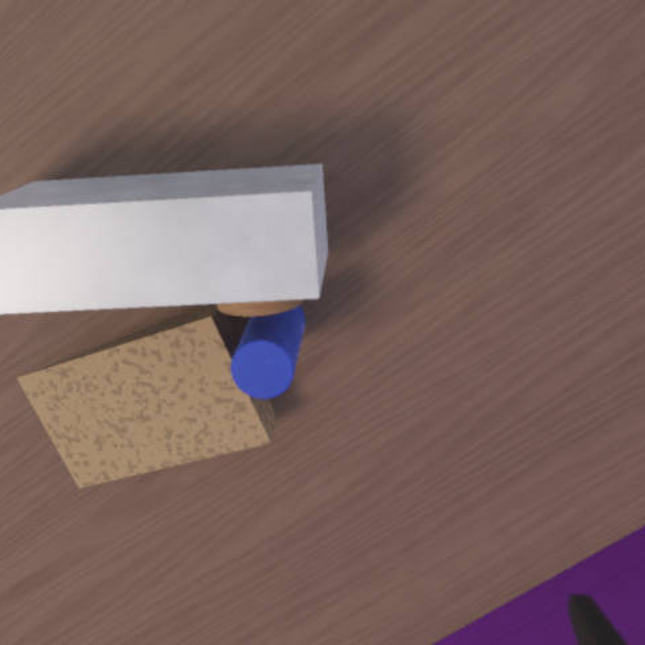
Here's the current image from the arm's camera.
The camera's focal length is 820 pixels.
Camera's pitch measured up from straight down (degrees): 19
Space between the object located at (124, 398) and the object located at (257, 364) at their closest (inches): 0.4
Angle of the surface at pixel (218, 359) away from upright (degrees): 76
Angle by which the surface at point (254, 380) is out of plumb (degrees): 90
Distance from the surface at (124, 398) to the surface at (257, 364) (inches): 4.2
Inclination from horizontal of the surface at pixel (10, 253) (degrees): 0
